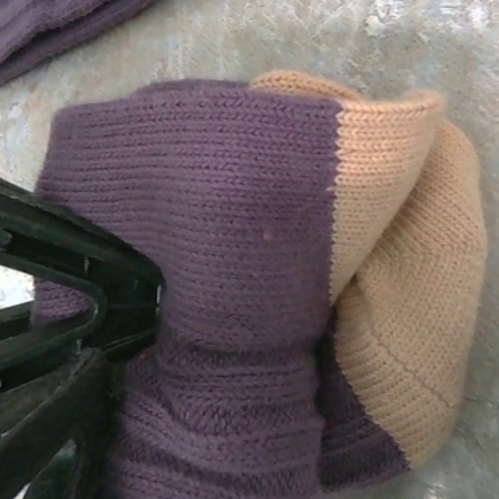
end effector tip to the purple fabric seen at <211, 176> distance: 1.6 in
